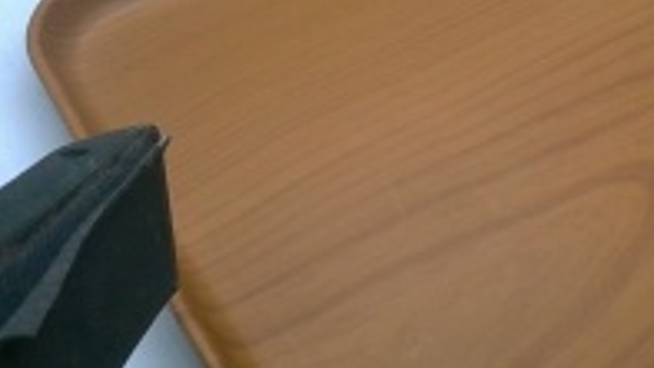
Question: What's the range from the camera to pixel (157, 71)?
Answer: 21.2 centimetres.

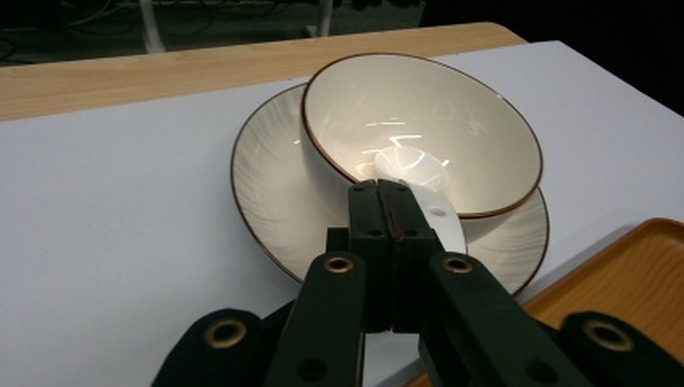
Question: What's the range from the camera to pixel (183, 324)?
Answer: 16.6 centimetres.

